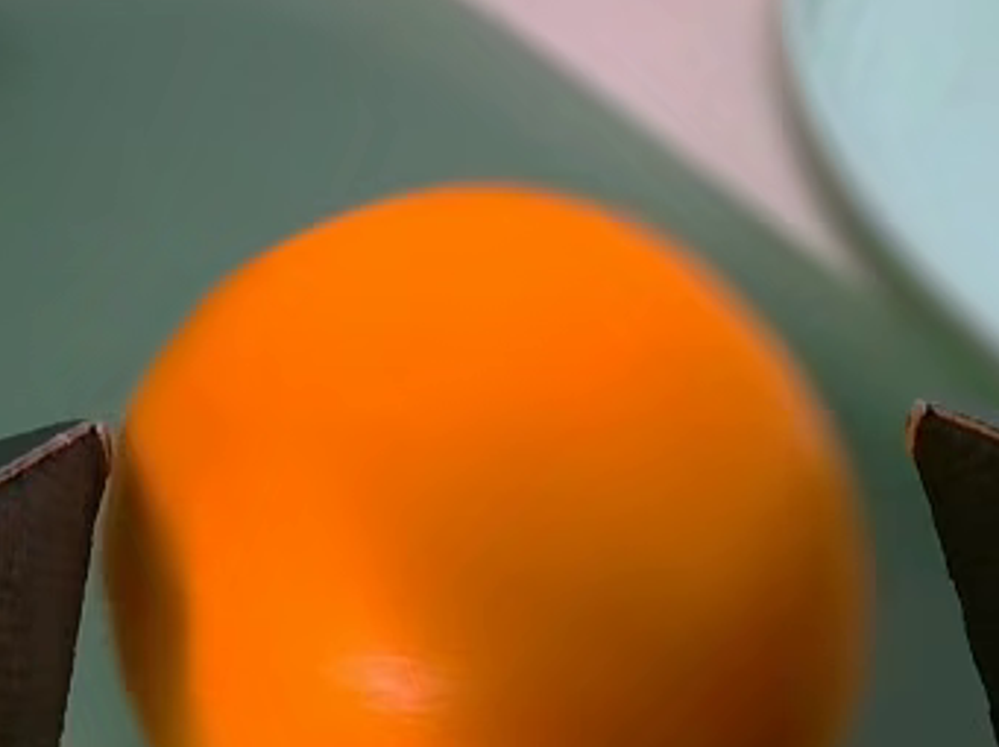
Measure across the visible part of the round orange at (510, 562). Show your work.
True span ≈ 6.5 cm
Opposite edges: (137, 712), (831, 435)
Apparent span = sqrt((831 - 137)^2 + (712 - 435)^2) = 747 px
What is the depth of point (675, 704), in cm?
8.6
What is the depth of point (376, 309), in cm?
10.1
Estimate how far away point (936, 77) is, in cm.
21.2
